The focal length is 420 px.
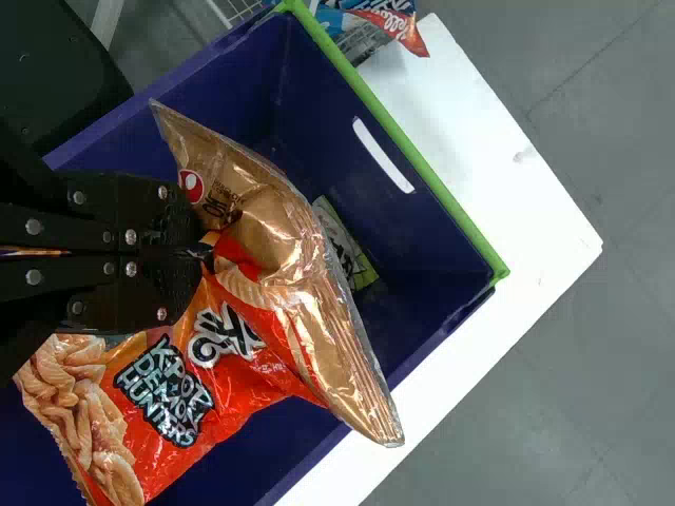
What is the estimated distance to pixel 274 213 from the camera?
148 millimetres

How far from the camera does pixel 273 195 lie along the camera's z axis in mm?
149
